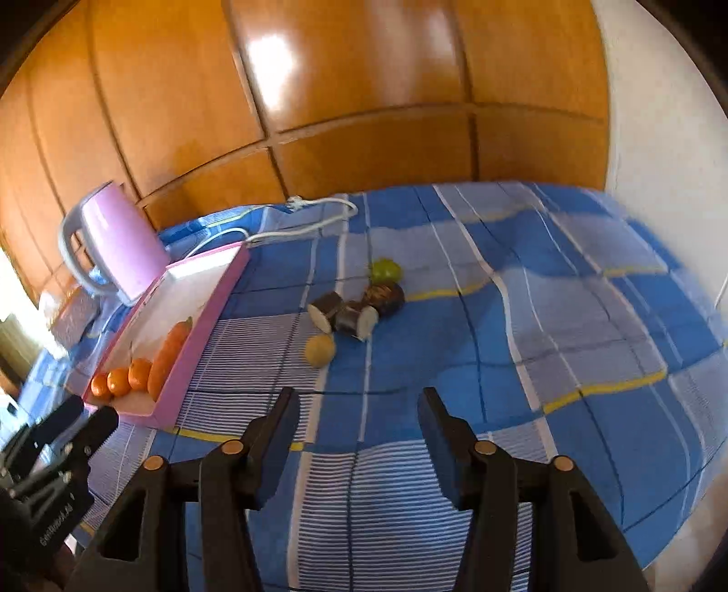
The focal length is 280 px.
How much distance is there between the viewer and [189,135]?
0.41 metres

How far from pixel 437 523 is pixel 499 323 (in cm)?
16.2

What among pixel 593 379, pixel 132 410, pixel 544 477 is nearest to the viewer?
pixel 544 477

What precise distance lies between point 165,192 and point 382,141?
499mm

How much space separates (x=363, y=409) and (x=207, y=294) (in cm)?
29.1

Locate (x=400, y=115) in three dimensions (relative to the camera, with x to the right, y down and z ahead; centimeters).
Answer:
(7.7, -36.5, 40.9)

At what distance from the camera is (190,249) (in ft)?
1.74

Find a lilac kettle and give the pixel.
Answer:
(114,242)

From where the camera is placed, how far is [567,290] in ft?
0.79

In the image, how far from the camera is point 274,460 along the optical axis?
0.256 feet

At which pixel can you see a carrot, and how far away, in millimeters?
[169, 353], 256 millimeters

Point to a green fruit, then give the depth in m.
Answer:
(386, 270), 0.286 m

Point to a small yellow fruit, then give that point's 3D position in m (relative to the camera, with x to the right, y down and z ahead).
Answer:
(320, 349), at (-0.032, 0.027, 0.232)

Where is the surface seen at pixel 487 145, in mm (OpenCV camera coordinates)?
(253, -335, 431)

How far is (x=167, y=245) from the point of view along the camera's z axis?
0.56m

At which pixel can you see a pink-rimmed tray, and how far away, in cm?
(214, 310), 30.6 cm

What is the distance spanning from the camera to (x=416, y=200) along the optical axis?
1.428 feet

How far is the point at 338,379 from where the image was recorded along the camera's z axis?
224 millimetres

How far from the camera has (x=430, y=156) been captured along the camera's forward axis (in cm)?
46.2

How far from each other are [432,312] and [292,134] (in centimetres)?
43.2

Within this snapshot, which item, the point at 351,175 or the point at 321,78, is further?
the point at 351,175

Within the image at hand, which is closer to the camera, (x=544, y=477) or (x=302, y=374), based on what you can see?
(x=544, y=477)
